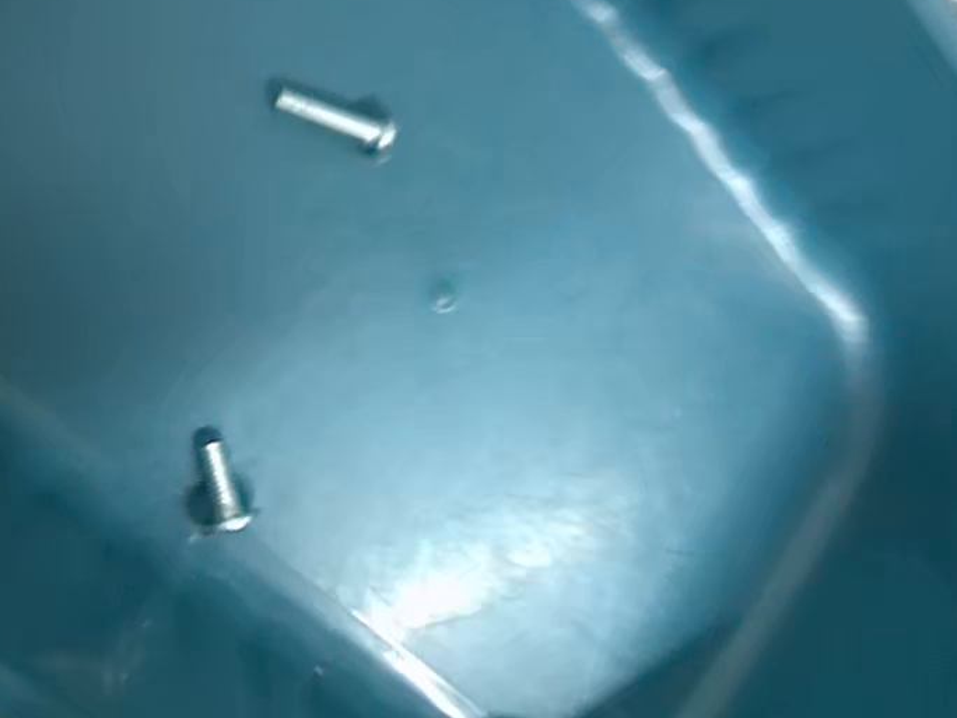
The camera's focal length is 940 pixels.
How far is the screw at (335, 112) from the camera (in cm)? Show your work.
Real span ≈ 2.5 cm
Opposite edges: (274, 84), (394, 139)
Apparent span = √((394 - 274)² + (139 - 84)²) = 132 px
Distance from the camera = focal length × real span / apparent span = 940 × 2.5 / 132 = 17.8 cm
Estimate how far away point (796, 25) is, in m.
0.177
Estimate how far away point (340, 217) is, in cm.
18.7
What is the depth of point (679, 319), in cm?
21.7
